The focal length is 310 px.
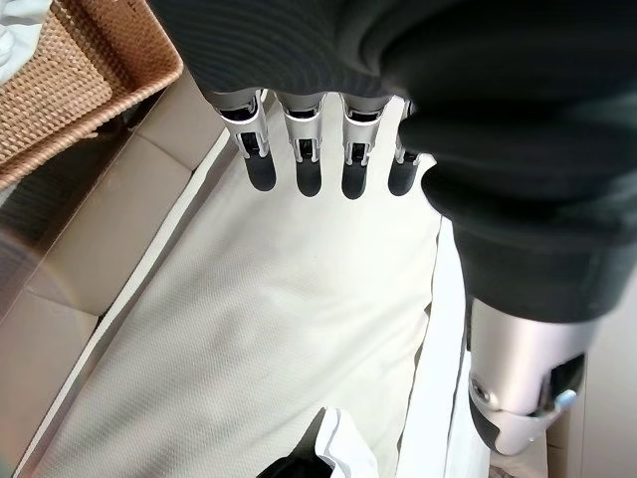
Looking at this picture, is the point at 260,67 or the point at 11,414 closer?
the point at 260,67

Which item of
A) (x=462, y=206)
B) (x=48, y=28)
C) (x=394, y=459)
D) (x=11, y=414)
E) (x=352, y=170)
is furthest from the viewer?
(x=394, y=459)

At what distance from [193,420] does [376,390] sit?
0.866 ft

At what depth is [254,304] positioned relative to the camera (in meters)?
0.339

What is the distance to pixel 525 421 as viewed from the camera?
8.5cm

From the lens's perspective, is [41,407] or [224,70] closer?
[224,70]

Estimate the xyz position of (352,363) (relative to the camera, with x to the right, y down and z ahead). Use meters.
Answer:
(0.038, 0.145, 0.412)

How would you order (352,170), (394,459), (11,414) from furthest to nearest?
(394,459) → (11,414) → (352,170)

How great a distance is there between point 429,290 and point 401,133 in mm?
597

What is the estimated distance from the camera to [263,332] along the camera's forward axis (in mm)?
334

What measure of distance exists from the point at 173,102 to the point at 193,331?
0.305 m

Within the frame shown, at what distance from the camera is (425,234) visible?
59.6 cm

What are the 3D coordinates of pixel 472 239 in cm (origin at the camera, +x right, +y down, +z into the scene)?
(3.1, -0.3, 6.4)

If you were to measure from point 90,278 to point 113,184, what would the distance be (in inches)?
4.44

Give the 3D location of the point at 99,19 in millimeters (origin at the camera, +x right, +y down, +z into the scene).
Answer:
(-284, -297, 388)

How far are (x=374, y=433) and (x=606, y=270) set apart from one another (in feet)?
1.591

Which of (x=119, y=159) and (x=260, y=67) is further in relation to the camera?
(x=119, y=159)

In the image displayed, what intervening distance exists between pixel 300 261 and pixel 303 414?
173mm

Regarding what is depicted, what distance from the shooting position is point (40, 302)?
319 millimetres

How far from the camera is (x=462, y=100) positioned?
0.052 meters

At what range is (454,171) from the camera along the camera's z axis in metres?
0.061

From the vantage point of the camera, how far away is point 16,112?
35.5 centimetres

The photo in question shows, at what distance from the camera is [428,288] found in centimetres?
61.5
